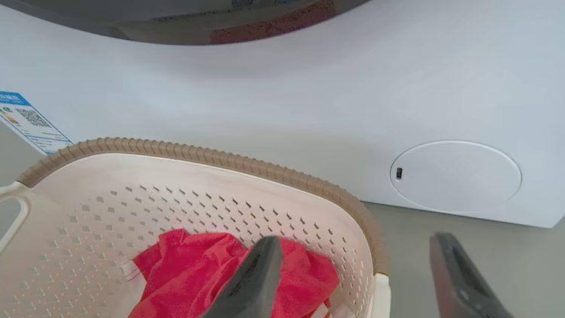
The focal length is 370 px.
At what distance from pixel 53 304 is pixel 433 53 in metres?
0.37

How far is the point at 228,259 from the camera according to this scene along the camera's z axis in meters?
0.35

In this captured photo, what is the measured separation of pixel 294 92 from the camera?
0.30 m

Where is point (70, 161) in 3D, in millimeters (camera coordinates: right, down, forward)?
(-169, 4, 333)

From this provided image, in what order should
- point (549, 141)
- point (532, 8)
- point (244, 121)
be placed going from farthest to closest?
point (244, 121), point (549, 141), point (532, 8)

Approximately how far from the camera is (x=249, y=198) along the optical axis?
0.32 metres

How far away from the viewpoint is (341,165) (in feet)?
1.17

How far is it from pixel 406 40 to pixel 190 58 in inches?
6.26

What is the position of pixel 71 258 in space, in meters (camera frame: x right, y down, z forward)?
(-0.186, 0.090, 0.353)

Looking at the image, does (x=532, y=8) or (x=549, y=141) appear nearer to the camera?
(x=532, y=8)

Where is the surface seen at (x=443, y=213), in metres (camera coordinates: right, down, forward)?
(0.173, 0.057, 0.374)

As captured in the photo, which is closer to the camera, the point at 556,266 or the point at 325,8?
the point at 325,8

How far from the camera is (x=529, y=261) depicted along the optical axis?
321 mm

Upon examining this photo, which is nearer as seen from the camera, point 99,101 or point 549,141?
point 549,141

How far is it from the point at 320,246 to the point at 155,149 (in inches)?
6.05

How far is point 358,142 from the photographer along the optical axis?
1.060 ft

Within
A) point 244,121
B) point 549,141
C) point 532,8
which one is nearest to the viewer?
point 532,8

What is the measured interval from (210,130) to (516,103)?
26.2 centimetres

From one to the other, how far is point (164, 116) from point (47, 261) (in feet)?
0.52

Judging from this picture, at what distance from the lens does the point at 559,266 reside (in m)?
0.31

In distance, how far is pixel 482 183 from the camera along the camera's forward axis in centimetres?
31.6

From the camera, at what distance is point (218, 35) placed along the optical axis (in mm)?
241

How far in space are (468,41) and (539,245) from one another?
0.797 ft
